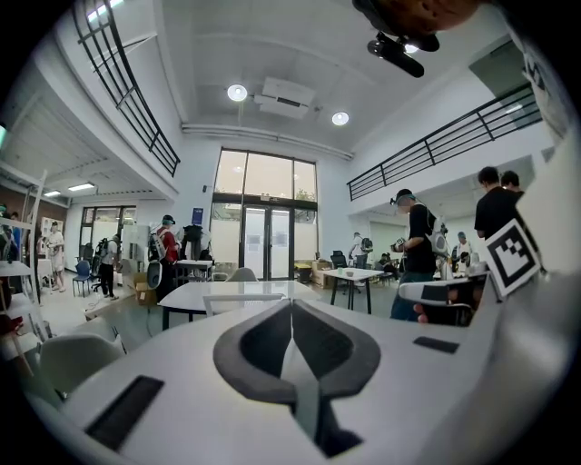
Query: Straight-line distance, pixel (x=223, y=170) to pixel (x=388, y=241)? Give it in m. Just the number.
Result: 7.5
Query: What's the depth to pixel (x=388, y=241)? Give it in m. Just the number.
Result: 5.6
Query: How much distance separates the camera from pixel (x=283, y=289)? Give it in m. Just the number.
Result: 1.2
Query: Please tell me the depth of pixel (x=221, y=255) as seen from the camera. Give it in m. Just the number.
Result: 3.9
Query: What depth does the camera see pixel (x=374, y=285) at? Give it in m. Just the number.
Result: 3.9
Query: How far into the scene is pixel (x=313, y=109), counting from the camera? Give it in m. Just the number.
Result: 3.7
